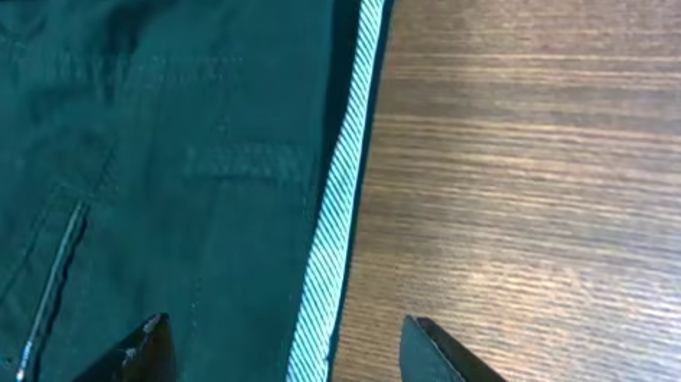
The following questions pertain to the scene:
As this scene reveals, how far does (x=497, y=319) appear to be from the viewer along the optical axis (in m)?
0.162

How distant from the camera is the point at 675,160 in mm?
157

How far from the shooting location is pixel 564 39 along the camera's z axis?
169 mm

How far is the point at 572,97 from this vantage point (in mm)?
166

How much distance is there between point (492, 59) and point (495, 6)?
2.1 cm

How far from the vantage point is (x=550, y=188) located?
16.4cm

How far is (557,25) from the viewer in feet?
0.557

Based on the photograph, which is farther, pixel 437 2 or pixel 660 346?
pixel 437 2

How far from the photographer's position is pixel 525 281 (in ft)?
0.531

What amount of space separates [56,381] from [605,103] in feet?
0.687

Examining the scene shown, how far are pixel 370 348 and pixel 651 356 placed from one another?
86 mm

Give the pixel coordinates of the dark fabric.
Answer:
(58, 126)

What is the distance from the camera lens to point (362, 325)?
17.1cm

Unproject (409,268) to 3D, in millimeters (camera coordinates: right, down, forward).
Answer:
(24, 27, 170)

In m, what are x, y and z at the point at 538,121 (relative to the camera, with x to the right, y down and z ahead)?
(0.068, -0.024, 0.167)

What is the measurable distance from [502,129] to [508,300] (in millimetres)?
59

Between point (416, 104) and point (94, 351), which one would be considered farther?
point (416, 104)

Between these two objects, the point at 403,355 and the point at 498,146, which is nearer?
the point at 403,355
